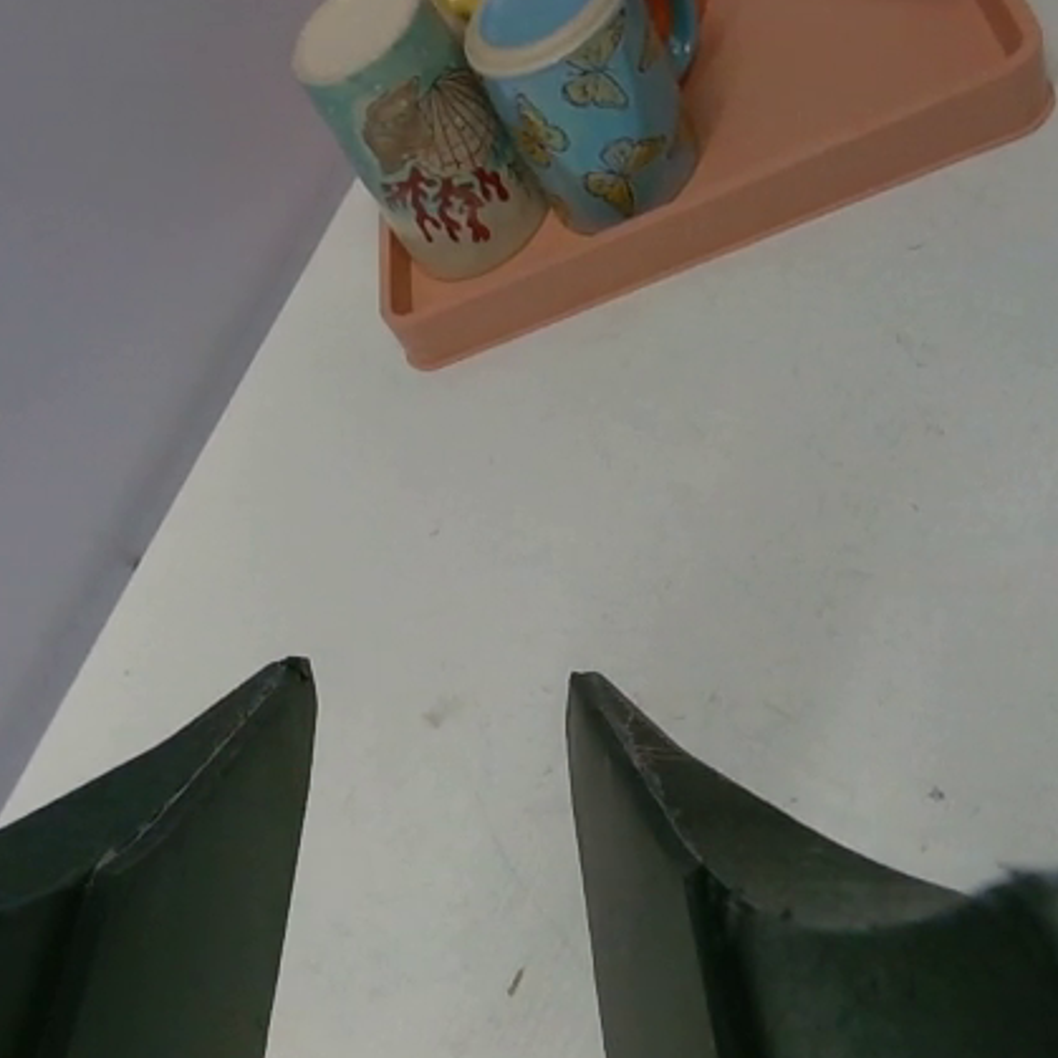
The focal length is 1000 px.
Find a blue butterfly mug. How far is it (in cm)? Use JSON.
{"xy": [569, 59], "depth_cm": 44.2}
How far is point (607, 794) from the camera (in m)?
0.106
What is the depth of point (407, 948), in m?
0.443
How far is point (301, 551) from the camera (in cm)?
56.9
